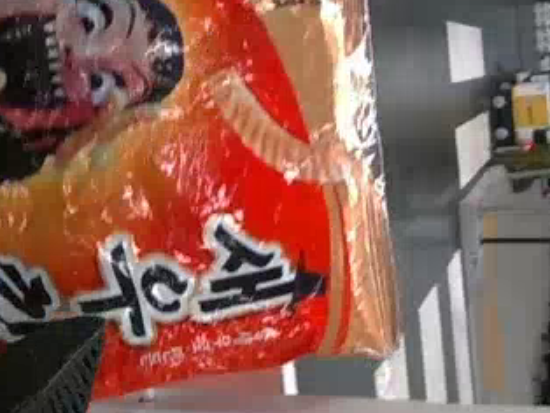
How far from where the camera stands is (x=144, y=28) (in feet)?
0.569

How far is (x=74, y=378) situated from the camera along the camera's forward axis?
0.151 meters

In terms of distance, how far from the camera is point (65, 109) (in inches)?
6.78

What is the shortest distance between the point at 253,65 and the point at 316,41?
18 mm

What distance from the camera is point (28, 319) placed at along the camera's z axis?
18.5 cm

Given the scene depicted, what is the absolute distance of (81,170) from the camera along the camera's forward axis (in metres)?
0.175

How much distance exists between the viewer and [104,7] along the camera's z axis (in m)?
0.173

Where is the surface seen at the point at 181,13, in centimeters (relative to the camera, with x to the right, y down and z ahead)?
(-2.3, -4.9, 17.5)

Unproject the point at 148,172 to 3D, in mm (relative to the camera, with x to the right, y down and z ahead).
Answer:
(-31, -9, 177)

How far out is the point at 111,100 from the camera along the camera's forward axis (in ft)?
0.566

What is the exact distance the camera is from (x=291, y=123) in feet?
0.583

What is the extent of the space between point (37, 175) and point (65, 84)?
0.91 inches

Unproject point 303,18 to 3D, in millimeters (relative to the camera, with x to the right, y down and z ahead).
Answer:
(7, -49, 177)

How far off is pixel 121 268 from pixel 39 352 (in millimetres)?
34

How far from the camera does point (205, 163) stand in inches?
7.03
